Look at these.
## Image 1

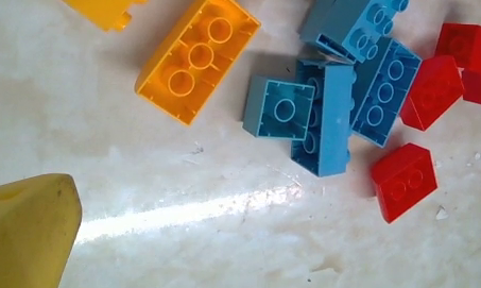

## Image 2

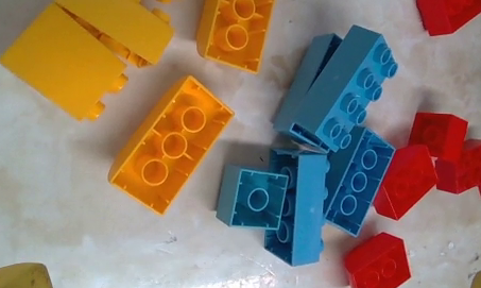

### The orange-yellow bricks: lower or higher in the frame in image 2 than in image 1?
Lower

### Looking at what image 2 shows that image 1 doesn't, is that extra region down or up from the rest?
Up

